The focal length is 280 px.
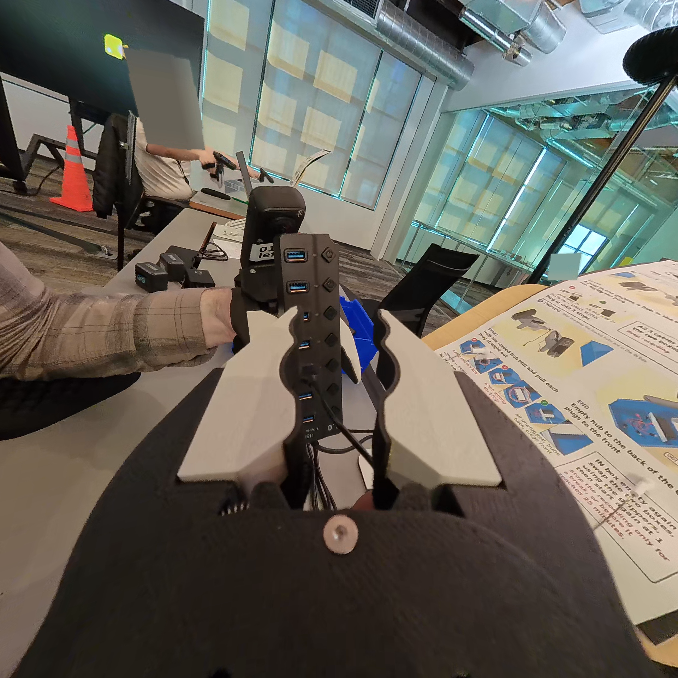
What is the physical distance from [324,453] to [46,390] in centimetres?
36.8

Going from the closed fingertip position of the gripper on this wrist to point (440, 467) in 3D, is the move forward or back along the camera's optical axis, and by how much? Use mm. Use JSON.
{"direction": "back", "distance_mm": 88}

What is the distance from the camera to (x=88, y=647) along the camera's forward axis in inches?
1.50

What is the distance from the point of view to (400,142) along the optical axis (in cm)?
474.9

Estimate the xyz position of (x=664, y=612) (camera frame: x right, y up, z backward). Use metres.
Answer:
(0.208, -0.174, -0.182)

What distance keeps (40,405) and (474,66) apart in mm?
5530

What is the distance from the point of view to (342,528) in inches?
2.04

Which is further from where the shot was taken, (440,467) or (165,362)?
(165,362)

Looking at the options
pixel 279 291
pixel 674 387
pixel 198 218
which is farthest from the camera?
pixel 198 218

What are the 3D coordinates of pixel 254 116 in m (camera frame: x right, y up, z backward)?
(-1.227, 3.216, -4.109)

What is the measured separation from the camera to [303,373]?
22.7 centimetres

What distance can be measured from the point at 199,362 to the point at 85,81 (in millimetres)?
3834

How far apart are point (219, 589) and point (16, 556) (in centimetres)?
35.8

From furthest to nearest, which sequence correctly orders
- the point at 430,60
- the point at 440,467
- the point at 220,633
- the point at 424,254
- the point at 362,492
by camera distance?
1. the point at 430,60
2. the point at 424,254
3. the point at 362,492
4. the point at 440,467
5. the point at 220,633

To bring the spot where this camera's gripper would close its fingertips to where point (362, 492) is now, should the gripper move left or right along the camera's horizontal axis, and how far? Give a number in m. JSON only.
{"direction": "right", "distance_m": 0.033}

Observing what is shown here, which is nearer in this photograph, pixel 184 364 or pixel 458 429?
pixel 458 429

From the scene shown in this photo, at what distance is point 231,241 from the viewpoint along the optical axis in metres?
1.350

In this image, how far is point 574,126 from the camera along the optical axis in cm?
398.5

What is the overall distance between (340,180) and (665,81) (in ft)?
13.944

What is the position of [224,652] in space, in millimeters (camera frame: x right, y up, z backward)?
(-15, -42, -38)

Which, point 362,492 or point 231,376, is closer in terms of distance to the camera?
point 231,376

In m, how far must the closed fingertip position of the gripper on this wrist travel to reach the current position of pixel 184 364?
0.310

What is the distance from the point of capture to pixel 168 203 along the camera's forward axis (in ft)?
6.222

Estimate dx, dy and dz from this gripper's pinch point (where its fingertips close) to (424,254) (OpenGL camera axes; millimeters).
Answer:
(353, 331, -1015)

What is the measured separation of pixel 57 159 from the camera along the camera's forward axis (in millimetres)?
3052

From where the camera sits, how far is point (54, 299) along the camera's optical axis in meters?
0.343

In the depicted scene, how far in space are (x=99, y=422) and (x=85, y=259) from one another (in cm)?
247.6
